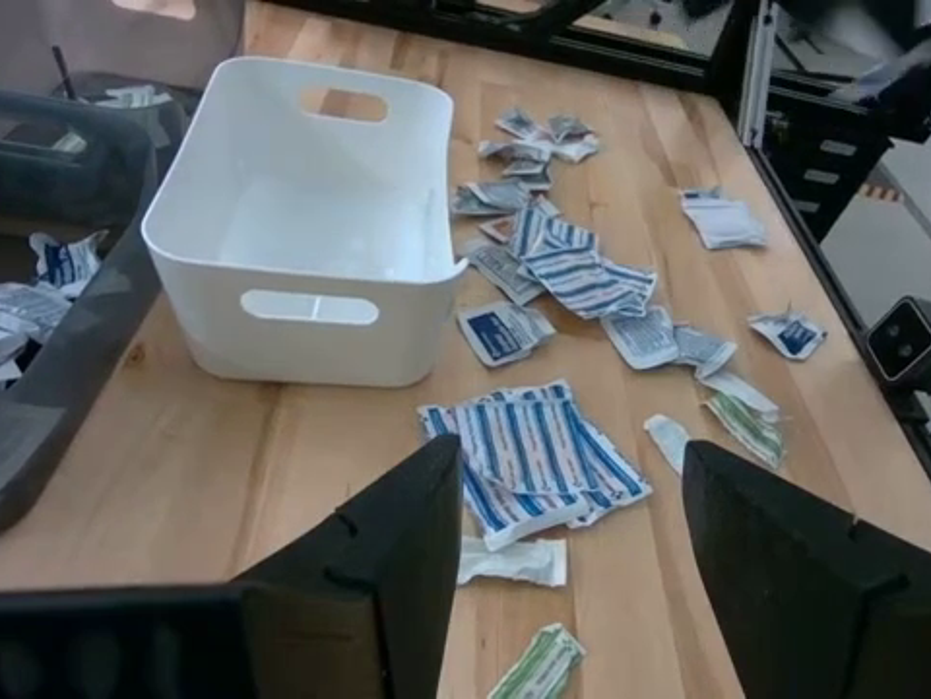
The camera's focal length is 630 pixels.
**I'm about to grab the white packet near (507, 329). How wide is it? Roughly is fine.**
Maybe 5 centimeters.

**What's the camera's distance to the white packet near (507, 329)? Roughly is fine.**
Approximately 38 centimeters.

